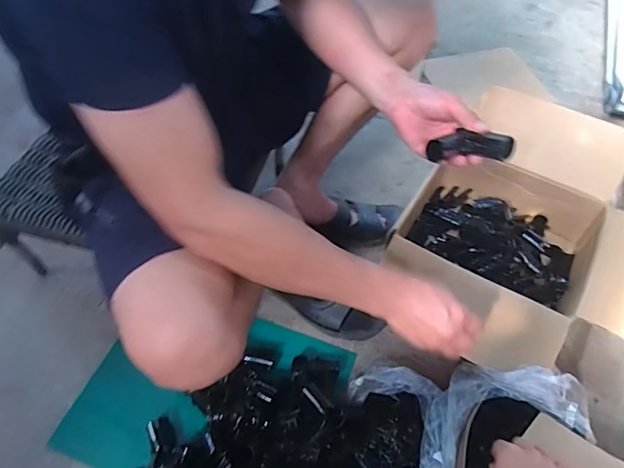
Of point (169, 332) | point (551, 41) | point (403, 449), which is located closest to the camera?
point (169, 332)

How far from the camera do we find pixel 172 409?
77.2 cm

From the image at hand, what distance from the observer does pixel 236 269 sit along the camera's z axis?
0.500 meters

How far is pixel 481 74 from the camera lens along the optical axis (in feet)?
4.290

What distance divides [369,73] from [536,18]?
1.109 meters

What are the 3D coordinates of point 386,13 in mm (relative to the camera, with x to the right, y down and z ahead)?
(118, -348, 740)

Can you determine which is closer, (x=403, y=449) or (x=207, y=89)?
(x=207, y=89)

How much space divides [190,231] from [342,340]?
1.457 ft

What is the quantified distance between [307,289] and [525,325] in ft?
1.272

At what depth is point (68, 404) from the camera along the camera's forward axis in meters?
0.763

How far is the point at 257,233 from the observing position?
48.7cm

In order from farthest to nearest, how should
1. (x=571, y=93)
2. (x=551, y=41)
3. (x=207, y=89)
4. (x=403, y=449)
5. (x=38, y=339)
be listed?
(x=551, y=41) > (x=571, y=93) > (x=38, y=339) > (x=403, y=449) > (x=207, y=89)

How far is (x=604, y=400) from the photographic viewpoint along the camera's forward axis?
788 millimetres

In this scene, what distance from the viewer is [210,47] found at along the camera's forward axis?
0.577m

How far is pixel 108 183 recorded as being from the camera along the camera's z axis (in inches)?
23.59

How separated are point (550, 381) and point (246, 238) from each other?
0.503m

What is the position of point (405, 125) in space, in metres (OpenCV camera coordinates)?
(0.133, -0.154, 0.670)

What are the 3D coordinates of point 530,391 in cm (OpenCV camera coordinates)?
(31.7, 22.7, 67.9)

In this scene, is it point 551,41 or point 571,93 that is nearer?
point 571,93

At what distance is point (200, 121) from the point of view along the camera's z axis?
0.447 meters

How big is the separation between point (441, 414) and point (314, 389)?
19.8 cm

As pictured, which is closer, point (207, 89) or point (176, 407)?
point (207, 89)

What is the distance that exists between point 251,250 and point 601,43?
1355mm
